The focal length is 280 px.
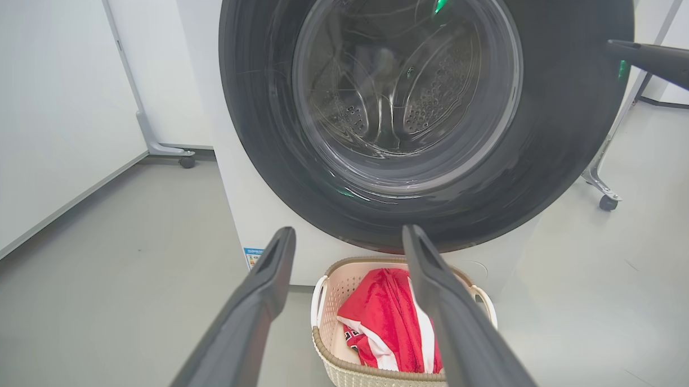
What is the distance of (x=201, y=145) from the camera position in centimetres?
108.5

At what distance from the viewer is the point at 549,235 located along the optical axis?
0.95 m

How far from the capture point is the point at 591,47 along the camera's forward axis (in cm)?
28.2

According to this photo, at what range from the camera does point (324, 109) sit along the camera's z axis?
0.45 m

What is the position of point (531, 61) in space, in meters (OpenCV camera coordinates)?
(0.232, -0.165, 0.336)

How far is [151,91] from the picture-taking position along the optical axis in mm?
1011

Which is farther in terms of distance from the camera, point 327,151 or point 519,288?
point 519,288

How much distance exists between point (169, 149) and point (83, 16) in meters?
0.47

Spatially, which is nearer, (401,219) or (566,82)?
(566,82)

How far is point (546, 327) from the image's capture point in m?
0.64

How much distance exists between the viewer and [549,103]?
0.34 m

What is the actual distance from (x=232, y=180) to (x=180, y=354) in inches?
12.42

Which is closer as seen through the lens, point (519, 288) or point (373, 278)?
point (373, 278)

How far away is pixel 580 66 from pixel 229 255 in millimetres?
691

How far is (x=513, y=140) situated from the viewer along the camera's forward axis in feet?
1.23

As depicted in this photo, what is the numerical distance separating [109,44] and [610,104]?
1.29 m

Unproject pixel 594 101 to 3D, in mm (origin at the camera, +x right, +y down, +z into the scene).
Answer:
(279, -103, 295)
